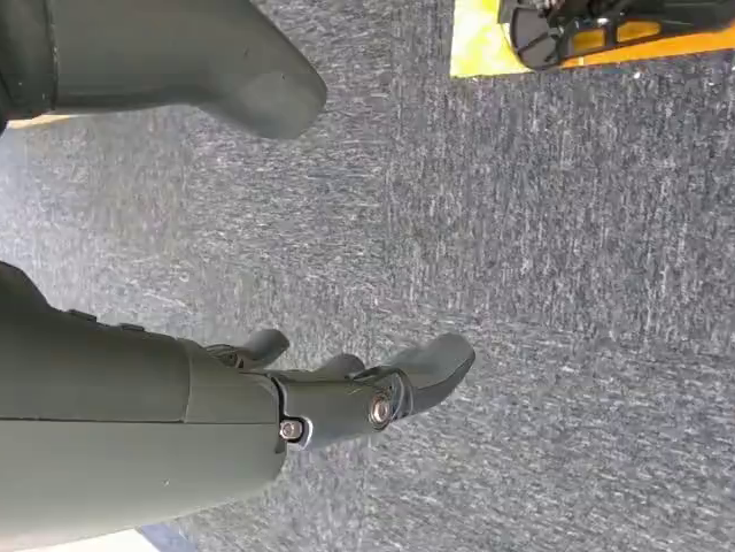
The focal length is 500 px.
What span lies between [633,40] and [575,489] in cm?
47.1

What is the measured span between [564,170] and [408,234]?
0.205 meters

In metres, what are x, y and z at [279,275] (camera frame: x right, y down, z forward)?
(-0.145, -0.001, 0.809)

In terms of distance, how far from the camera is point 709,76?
46.0 cm

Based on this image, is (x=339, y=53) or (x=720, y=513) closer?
(x=720, y=513)

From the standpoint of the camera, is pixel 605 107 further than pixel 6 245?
No

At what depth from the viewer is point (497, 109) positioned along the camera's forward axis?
1.876ft

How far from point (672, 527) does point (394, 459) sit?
33.4 cm

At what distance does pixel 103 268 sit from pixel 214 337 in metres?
0.436

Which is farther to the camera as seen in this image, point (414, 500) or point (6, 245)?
point (6, 245)

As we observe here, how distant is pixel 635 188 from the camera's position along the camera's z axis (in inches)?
19.80

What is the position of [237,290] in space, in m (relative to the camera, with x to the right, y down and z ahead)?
(-0.234, 0.026, 0.876)

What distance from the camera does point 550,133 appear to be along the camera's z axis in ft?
1.779

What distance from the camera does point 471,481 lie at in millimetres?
650

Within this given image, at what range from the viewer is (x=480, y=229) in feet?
1.970

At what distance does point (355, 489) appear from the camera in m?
0.767

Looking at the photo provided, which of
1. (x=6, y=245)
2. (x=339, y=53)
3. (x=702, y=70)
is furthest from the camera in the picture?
(x=6, y=245)

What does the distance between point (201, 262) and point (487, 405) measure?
1.921 ft

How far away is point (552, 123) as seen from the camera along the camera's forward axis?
53.9 centimetres

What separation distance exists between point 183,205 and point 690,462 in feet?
2.849

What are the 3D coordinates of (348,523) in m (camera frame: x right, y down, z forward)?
(-0.031, 0.395, 0.787)

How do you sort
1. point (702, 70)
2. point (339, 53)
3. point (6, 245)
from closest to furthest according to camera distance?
point (702, 70) → point (339, 53) → point (6, 245)

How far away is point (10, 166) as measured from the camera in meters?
1.440
